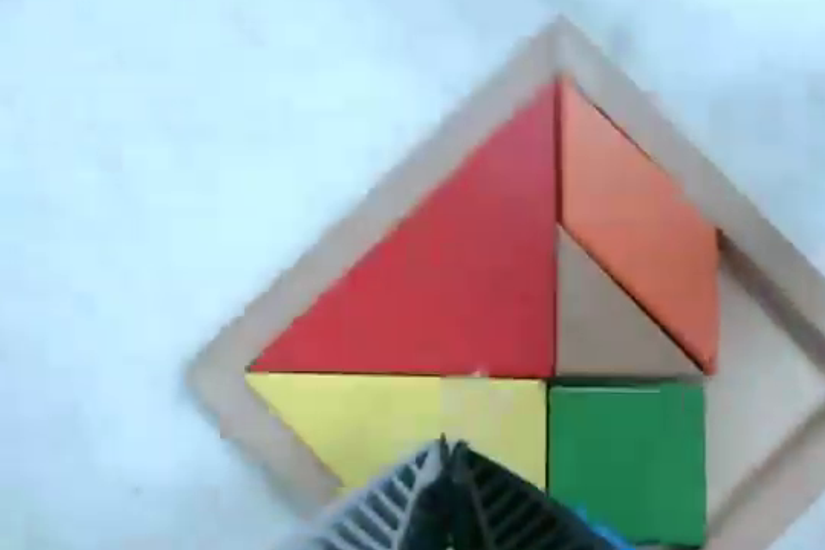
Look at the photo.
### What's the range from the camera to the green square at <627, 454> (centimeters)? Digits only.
14.9

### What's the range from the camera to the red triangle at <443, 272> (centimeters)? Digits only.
15.1

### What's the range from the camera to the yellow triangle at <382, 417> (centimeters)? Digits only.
15.0

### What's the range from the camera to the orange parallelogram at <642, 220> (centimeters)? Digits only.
15.1

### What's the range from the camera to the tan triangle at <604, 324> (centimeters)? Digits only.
15.1

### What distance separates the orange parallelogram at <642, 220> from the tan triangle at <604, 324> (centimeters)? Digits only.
2.4

